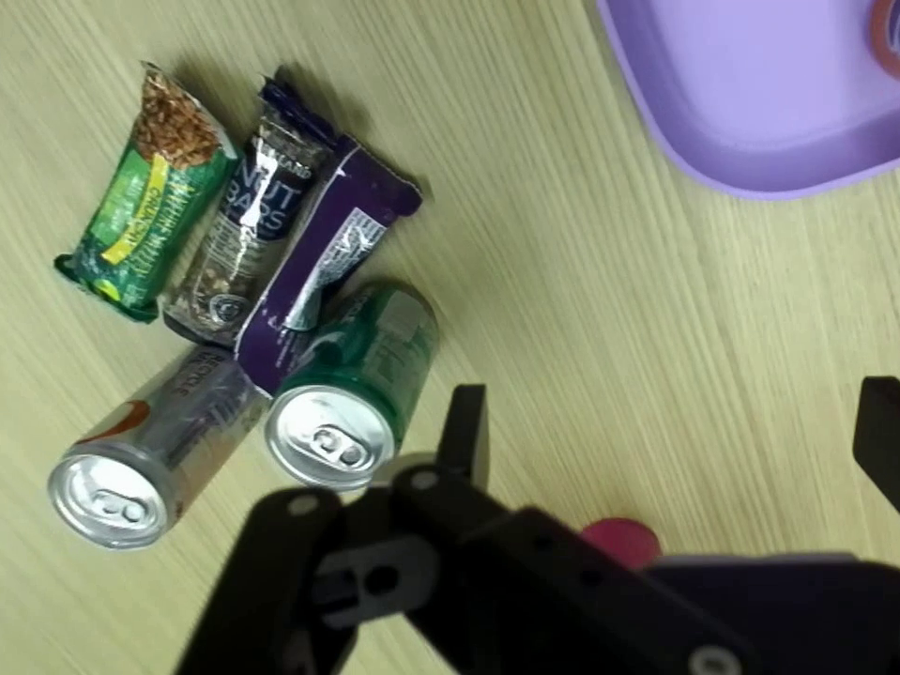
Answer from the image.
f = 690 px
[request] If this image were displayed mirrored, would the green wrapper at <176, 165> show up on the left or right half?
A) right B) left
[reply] A
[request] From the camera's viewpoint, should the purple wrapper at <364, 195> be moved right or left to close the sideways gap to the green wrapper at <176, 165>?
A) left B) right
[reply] A
